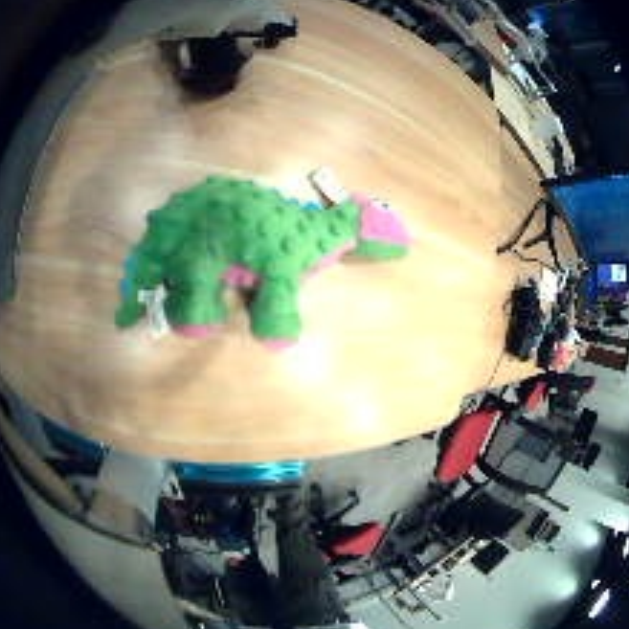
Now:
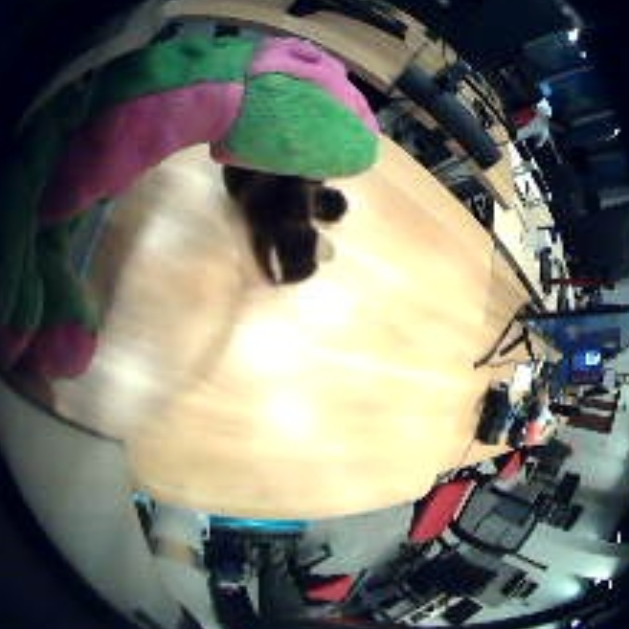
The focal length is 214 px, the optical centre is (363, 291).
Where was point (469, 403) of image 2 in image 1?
[495, 301]
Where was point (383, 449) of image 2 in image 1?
[385, 347]
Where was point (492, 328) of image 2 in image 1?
[513, 212]
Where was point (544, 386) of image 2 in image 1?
[569, 300]
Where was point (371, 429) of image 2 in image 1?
[361, 310]
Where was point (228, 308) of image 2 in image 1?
[142, 141]
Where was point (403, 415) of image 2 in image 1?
[409, 292]
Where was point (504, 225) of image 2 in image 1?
[506, 102]
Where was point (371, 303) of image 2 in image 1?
[336, 120]
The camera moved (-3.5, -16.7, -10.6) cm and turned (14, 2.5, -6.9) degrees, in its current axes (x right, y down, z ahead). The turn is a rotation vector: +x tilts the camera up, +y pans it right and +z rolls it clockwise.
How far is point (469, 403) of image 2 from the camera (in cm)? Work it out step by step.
In image 1: (495, 301)
Lens distortion: too large to triangulate
Estimated depth ≈ 57.0 cm
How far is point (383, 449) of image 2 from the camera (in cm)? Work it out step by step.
In image 1: (385, 347)
Lens distortion: too large to triangulate
Estimated depth ≈ 36.1 cm
